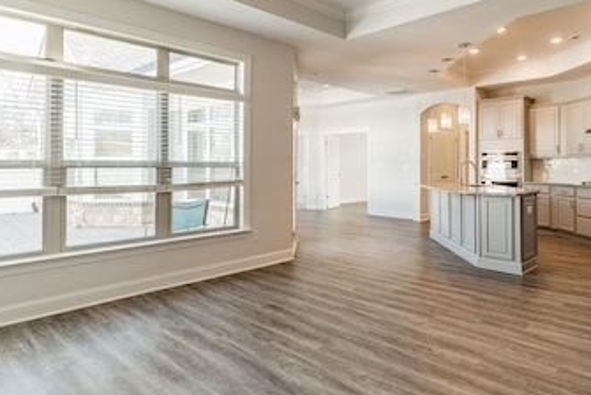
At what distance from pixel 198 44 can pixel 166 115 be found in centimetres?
82

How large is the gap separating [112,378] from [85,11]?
9.63 ft

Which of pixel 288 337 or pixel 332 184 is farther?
pixel 332 184

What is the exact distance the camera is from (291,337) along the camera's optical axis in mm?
2982

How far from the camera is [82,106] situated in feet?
12.0

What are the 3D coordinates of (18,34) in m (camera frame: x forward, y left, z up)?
(3.32, 2.21, 1.34)

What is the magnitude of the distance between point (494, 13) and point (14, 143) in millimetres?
4482

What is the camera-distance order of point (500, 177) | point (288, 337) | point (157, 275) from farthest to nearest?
1. point (500, 177)
2. point (157, 275)
3. point (288, 337)

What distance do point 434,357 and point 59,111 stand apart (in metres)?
3.53

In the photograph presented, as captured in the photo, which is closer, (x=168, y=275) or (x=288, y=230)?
(x=168, y=275)

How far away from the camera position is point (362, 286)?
4106 mm

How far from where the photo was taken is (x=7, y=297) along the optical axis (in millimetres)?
3393

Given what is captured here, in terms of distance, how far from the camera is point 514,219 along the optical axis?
14.2 ft

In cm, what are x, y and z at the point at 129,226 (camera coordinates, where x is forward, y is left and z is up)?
(408, 158, -25)

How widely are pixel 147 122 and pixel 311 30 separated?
2.03m

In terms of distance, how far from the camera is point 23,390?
96.2 inches

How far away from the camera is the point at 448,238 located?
580 centimetres

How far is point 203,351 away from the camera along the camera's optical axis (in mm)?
2823

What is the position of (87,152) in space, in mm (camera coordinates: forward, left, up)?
(3730, 1834, 432)

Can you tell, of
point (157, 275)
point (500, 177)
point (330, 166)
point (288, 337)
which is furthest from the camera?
point (330, 166)

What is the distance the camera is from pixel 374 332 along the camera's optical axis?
3.00 m

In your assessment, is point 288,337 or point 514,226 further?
point 514,226

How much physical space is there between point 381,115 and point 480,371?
24.6ft
